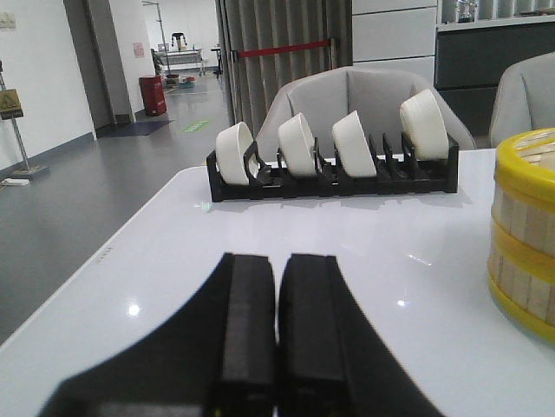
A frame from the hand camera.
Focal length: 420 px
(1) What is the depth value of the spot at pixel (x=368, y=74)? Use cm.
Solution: The depth is 103.6 cm.
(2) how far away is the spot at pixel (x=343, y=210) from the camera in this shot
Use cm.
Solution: The camera is 65.7 cm from the spot at pixel (x=343, y=210).
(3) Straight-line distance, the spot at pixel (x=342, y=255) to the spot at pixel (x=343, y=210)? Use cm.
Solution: Approximately 13.9 cm.
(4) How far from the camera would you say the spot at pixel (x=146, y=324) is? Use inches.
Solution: Estimated at 17.1 in.
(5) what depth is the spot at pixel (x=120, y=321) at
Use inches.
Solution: About 17.5 in.
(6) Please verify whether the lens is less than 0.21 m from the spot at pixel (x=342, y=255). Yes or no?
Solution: no
